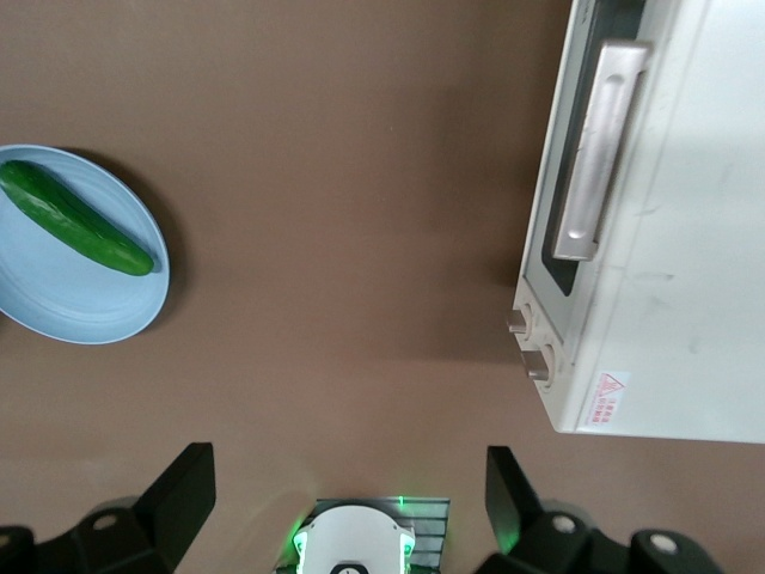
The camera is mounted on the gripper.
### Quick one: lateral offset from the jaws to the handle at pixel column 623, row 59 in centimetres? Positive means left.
-14.3

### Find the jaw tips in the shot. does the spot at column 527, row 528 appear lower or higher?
lower

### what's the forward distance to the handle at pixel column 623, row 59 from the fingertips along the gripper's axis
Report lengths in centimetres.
12.7

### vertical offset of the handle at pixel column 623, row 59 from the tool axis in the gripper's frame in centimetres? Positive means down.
-16.8

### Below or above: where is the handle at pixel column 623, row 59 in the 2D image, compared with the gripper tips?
above

